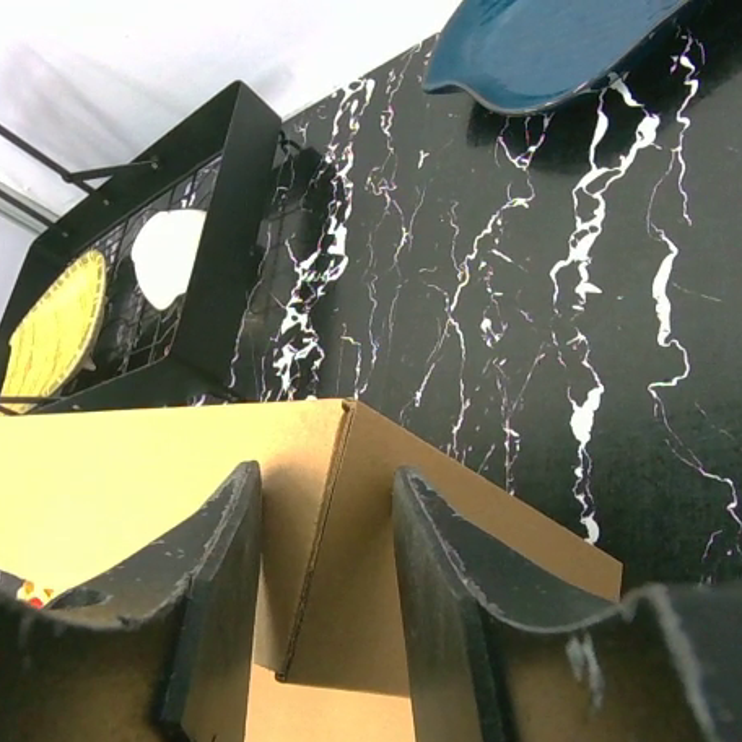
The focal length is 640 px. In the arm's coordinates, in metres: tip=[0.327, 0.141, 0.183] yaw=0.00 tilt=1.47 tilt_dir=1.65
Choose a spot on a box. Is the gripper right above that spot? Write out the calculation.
Box: at (135, 472)
Spot straight below the gripper: (329, 480)
Offset right in the image ≈ -0.065 m
Offset up in the image ≈ 0.019 m
Image right, in the arm's axes = (cos(yaw), sin(yaw)) = (cos(0.00), sin(0.00)) = (1.000, 0.000)
Image up, in the arm's axes = (-sin(yaw), cos(yaw)) = (0.000, 1.000)
Move = offset right · image right + offset up · image up = -0.065 · (1.000, 0.000) + 0.019 · (0.000, 1.000) = (-0.065, 0.019) m
New position = tip + move = (0.327, 0.141) + (-0.065, 0.019) = (0.262, 0.160) m
Length of the move = √((-0.065)² + 0.019²) = 0.068 m
Lined up (within 0.02 m)? 0.068 ≥ 0.02, so no
